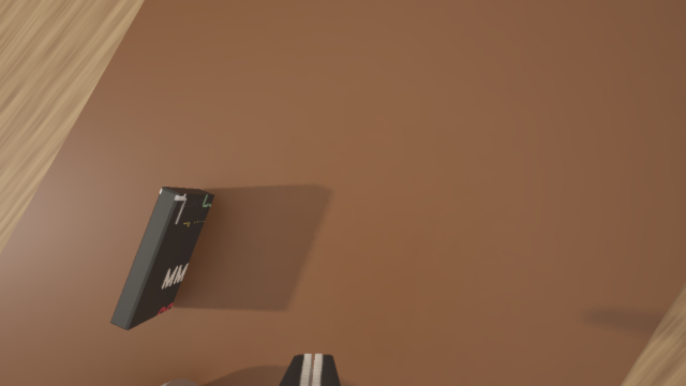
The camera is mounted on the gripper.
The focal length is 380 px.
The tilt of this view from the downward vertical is 5°.
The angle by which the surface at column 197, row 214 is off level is 90°.
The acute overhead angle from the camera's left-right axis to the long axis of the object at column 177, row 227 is 69°.
